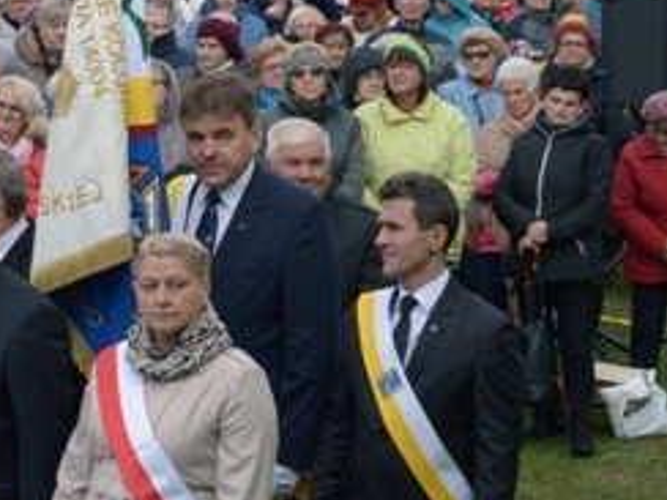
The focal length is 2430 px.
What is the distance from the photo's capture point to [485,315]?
24.1 feet

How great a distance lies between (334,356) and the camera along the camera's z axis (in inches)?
297

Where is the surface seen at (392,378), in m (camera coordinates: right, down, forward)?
(0.18, 0.39, 7.35)

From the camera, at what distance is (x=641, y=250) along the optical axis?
12.0 metres

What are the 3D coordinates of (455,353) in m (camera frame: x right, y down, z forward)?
(0.36, 0.31, 7.29)

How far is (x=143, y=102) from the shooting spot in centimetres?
776

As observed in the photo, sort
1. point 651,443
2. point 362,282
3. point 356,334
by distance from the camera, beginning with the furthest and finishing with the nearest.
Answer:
1. point 651,443
2. point 362,282
3. point 356,334

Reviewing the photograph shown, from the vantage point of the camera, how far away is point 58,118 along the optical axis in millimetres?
7744

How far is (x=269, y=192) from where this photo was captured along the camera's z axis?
748 centimetres

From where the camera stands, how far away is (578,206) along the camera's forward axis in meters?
11.5

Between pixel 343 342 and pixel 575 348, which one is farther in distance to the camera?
pixel 575 348

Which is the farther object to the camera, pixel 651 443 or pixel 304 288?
pixel 651 443

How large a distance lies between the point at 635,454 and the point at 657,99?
1726 millimetres

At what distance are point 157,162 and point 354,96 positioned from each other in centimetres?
496

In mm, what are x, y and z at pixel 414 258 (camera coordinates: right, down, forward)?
(244, 25, 7364)

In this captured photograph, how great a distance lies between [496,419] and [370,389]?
0.42m

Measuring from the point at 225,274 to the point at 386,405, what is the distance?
2.11ft

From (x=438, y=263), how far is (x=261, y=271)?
54cm

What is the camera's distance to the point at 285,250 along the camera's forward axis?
7.42 m

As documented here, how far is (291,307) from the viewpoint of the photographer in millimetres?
7457

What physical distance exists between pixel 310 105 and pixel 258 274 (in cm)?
363

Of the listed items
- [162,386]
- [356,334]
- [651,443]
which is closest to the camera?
[162,386]

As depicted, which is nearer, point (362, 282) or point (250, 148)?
point (250, 148)
